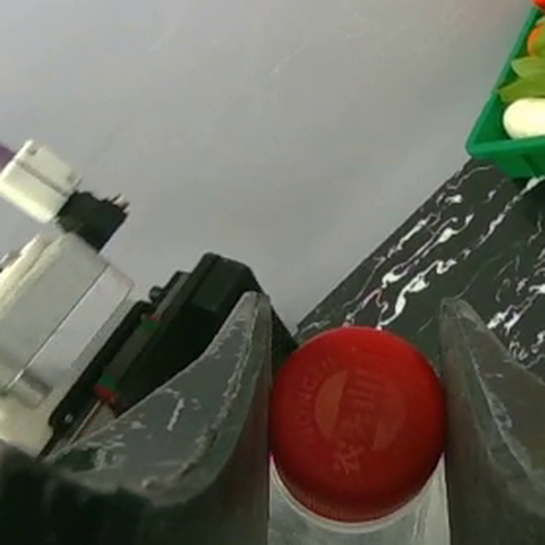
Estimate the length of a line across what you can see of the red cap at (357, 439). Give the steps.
Physical size ≈ 3.0 cm
Endpoints: (357, 327), (357, 520)
Size in the image = 520 - 327 = 193 px
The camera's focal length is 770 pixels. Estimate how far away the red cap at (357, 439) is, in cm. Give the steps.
Depth = focal length * physical size / size in the image = 770 * 3.0 / 193 = 12.0 cm
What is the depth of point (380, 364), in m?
0.12
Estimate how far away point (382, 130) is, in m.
0.86
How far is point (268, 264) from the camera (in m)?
0.89
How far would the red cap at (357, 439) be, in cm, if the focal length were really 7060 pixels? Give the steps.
Depth = focal length * physical size / size in the image = 7060 * 3.0 / 193 = 109.7 cm
